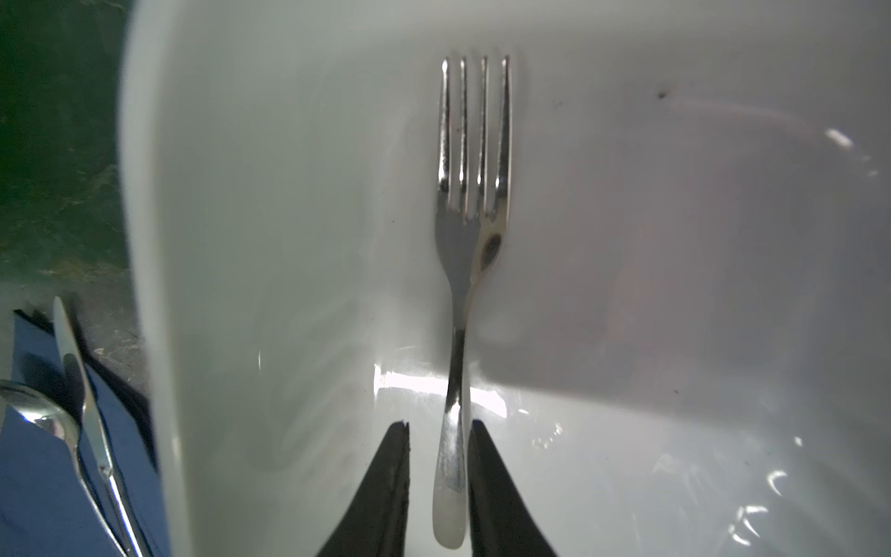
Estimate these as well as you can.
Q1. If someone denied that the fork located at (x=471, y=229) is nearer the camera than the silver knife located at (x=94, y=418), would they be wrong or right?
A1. wrong

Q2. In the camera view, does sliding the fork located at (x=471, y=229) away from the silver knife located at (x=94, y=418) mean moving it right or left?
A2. right

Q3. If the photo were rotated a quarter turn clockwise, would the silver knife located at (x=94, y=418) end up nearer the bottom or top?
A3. top

